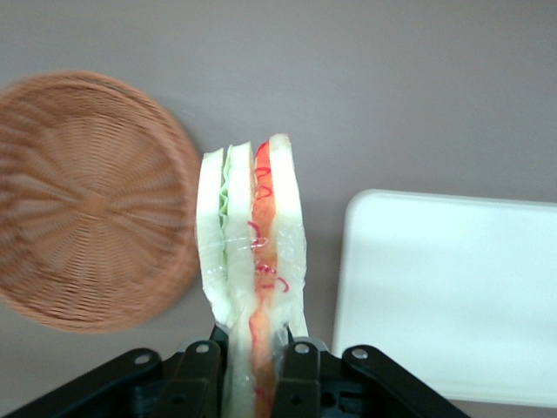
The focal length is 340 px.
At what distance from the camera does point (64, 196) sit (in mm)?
412

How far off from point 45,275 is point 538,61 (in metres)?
0.66

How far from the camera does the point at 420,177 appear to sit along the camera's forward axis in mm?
421

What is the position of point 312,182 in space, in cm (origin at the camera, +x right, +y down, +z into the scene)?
(4.0, -3.9, 42.2)

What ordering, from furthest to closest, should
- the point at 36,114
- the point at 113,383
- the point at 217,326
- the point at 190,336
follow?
the point at 190,336 > the point at 36,114 > the point at 217,326 > the point at 113,383

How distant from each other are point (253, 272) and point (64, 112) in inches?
15.18

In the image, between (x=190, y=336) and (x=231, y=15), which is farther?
(x=190, y=336)

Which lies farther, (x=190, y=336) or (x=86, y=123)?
(x=190, y=336)

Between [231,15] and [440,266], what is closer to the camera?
[231,15]

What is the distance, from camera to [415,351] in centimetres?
44.4

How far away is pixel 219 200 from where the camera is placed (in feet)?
0.46

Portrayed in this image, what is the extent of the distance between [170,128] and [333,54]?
8.37 inches

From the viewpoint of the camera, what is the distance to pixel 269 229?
135 mm

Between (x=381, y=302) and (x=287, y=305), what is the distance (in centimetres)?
34.5

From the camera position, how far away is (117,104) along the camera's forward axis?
0.37 m

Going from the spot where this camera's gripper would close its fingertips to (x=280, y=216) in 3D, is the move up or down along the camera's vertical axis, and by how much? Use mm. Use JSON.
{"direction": "up", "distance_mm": 51}

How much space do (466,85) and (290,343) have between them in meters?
0.41

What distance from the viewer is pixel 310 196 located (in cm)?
42.4

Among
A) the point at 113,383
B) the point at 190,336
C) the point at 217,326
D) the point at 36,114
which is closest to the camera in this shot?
the point at 113,383

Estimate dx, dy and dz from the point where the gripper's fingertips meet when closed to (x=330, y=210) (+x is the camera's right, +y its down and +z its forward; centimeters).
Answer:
(7.4, -5.6, 26.3)

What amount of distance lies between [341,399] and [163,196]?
35.3 cm

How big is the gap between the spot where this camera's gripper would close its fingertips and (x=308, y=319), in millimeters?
295

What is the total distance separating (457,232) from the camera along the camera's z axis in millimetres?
427

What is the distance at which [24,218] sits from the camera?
415 mm

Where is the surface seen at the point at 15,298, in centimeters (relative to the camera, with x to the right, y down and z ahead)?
(-30.8, 9.8, 38.9)

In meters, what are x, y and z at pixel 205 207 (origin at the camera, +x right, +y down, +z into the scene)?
(-0.031, -0.002, 0.140)

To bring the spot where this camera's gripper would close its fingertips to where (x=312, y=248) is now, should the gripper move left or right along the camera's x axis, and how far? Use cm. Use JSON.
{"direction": "right", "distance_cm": 5.3}
